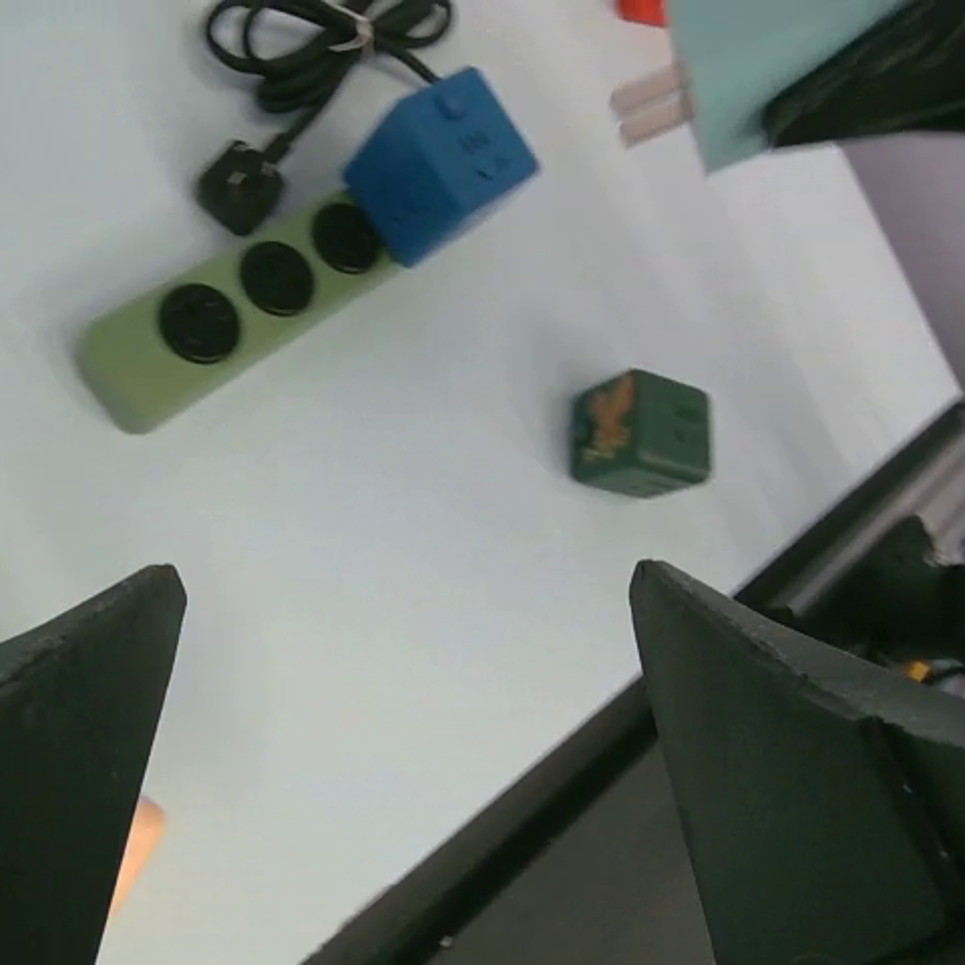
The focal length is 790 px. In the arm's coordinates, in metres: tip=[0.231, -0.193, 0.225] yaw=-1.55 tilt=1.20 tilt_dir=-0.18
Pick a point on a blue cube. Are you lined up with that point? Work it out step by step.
Blue cube: pixel (449, 151)
Going straight down, the gripper lands at: (181, 650)
Offset right in the image ≈ 0.083 m
Offset up in the image ≈ 0.215 m
Image right, in the arm's axes = (cos(yaw), sin(yaw)) = (cos(-1.55), sin(-1.55)) = (0.021, -1.000)
Image up, in the arm's axes = (-sin(yaw), cos(yaw)) = (1.000, 0.021)
Move = offset right · image right + offset up · image up = 0.083 · (0.021, -1.000) + 0.215 · (1.000, 0.021) = (0.217, -0.078) m
New position = tip + move = (0.231, -0.193) + (0.217, -0.078) = (0.448, -0.271) m
Distance to move = √(0.217² + (-0.078)²) = 0.231 m
Lined up (within 0.02 m)? 0.231 ≥ 0.02, so no
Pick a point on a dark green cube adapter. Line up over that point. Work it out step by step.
Dark green cube adapter: pixel (640, 427)
Going straight down, the gripper lands at: (181, 650)
Offset right in the image ≈ 0.220 m
Offset up in the image ≈ 0.118 m
Image right, in the arm's axes = (cos(yaw), sin(yaw)) = (cos(-1.55), sin(-1.55)) = (0.021, -1.000)
Image up, in the arm's axes = (-sin(yaw), cos(yaw)) = (1.000, 0.021)
Move = offset right · image right + offset up · image up = 0.220 · (0.021, -1.000) + 0.118 · (1.000, 0.021) = (0.123, -0.218) m
New position = tip + move = (0.231, -0.193) + (0.123, -0.218) = (0.354, -0.411) m
Distance to move = √(0.123² + (-0.218)²) = 0.250 m
Lined up already (within 0.02 m)? 0.250 ≥ 0.02, so no
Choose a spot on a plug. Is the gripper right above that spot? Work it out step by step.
Plug: pixel (238, 189)
Going straight down, the gripper lands at: (181, 650)
Offset right in the image ≈ 0.005 m
Offset up in the image ≈ 0.216 m
Image right, in the arm's axes = (cos(yaw), sin(yaw)) = (cos(-1.55), sin(-1.55)) = (0.021, -1.000)
Image up, in the arm's axes = (-sin(yaw), cos(yaw)) = (1.000, 0.021)
Move = offset right · image right + offset up · image up = 0.005 · (0.021, -1.000) + 0.216 · (1.000, 0.021) = (0.216, 0.000) m
New position = tip + move = (0.231, -0.193) + (0.216, 0.000) = (0.447, -0.193) m
Distance to move = √(0.216² + 0.000²) = 0.216 m
Lined up (within 0.02 m)? 0.216 ≥ 0.02, so no
